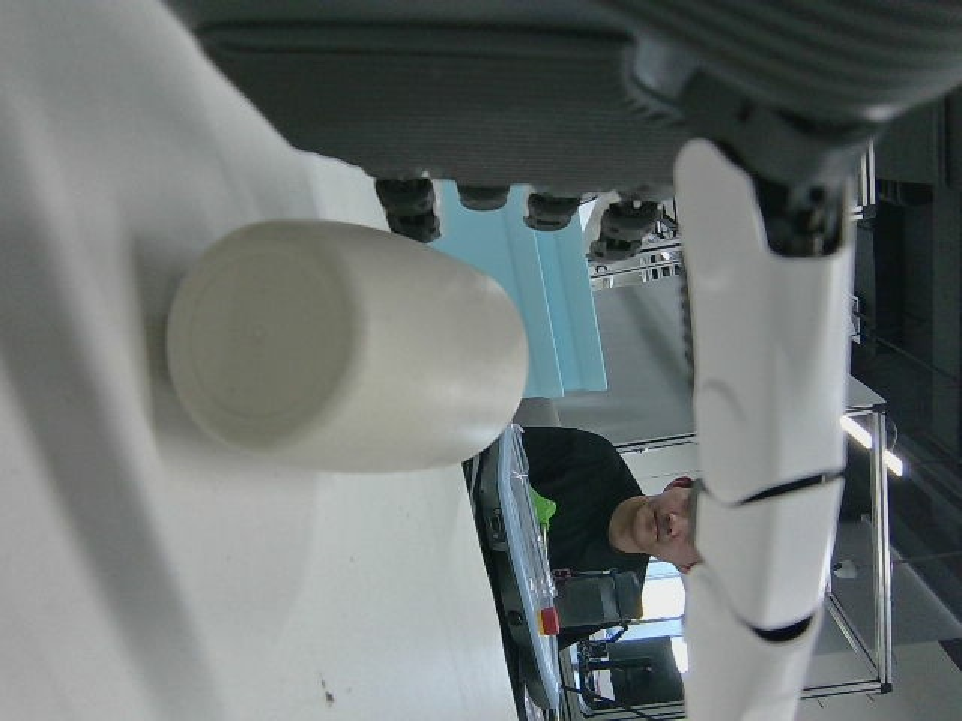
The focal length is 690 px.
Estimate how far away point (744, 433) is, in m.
0.087
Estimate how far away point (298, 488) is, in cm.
23.4
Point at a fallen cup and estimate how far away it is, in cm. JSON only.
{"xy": [338, 346], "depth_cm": 13.7}
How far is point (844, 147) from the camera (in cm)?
6.9
